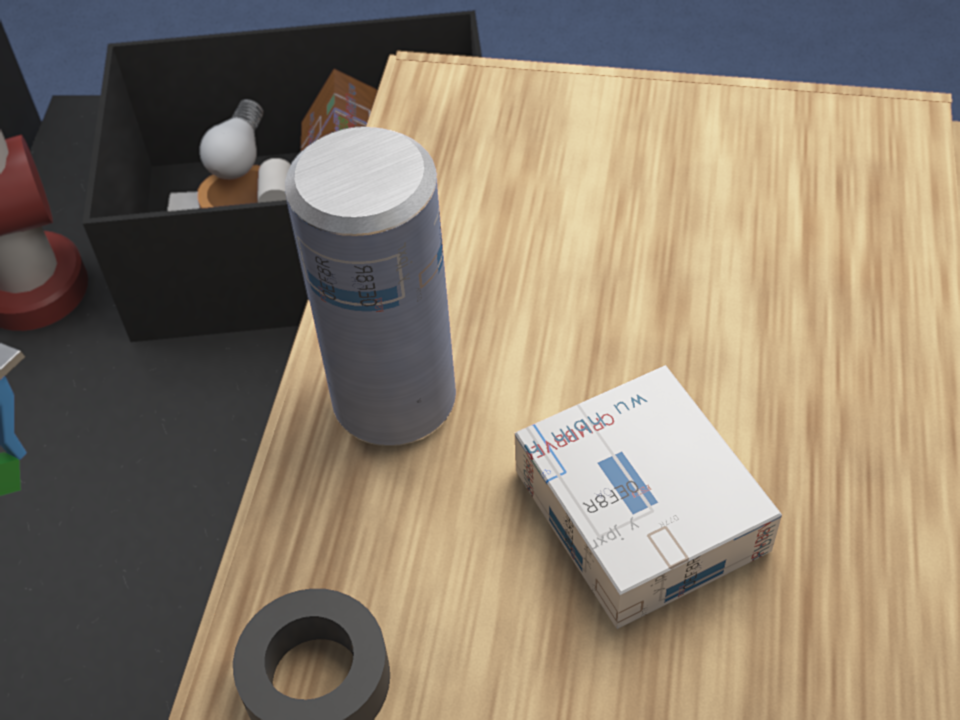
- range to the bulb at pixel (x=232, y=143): 4.1 ft
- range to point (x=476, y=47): 4.2 ft
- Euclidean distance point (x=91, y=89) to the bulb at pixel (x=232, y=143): 5.7 ft
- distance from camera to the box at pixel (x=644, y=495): 1.6 ft
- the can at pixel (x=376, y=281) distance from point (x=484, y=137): 0.7 ft
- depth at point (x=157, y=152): 4.7 ft
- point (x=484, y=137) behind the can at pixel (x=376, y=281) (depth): 0.7 ft
